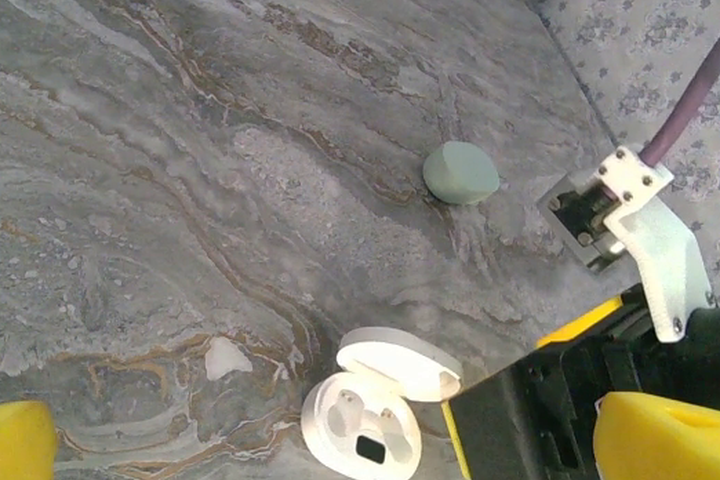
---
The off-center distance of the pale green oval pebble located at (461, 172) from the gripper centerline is 93 mm right.
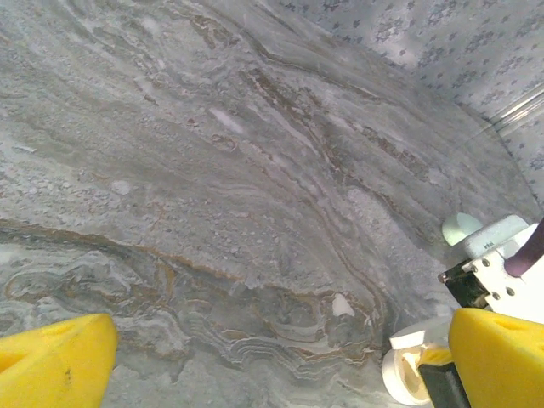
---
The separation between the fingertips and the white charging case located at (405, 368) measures 191 mm.
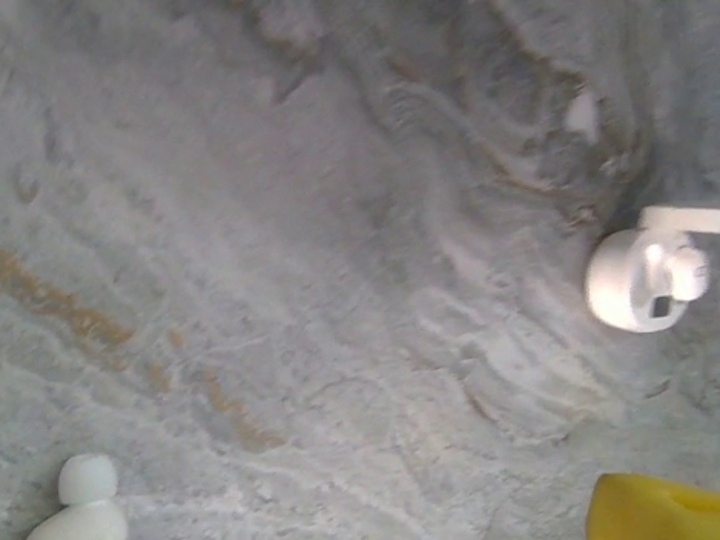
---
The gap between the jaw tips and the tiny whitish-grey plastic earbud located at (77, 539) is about 53 mm.
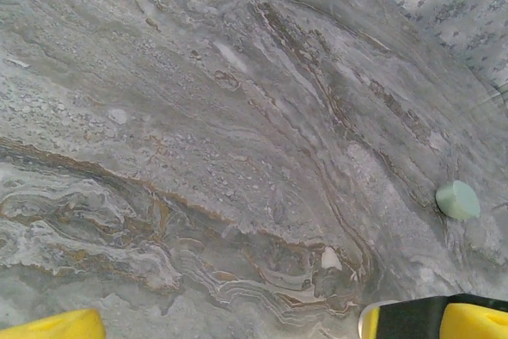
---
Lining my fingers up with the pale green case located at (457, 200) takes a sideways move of 210 mm right.
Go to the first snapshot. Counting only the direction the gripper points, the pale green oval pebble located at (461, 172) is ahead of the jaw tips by 271 mm.
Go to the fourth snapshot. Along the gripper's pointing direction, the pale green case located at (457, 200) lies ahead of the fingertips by 270 mm.
